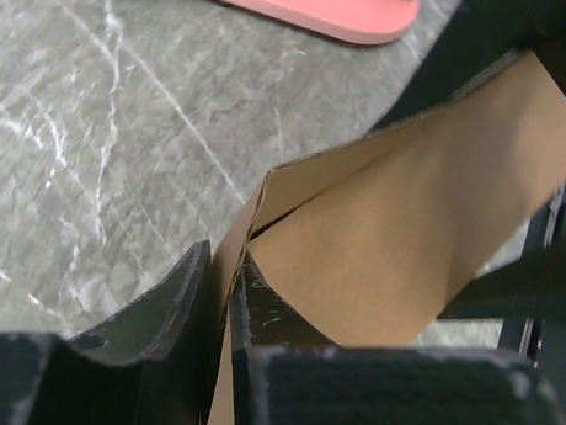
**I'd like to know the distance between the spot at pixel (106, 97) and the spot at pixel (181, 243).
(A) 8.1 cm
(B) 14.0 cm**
(B) 14.0 cm

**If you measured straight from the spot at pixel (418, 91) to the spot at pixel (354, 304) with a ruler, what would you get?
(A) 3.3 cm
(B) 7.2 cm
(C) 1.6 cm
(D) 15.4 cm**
(B) 7.2 cm

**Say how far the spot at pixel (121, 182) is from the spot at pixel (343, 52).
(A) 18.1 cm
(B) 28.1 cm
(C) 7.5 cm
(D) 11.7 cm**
(B) 28.1 cm

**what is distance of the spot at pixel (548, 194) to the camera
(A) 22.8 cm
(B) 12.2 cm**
(A) 22.8 cm

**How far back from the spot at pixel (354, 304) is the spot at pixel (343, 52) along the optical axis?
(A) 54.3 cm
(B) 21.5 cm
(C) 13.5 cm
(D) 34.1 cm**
(D) 34.1 cm

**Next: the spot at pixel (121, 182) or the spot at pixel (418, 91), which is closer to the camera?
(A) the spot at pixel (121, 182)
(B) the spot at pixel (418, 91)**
(B) the spot at pixel (418, 91)

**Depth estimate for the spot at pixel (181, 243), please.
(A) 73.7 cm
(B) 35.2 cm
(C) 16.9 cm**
(B) 35.2 cm

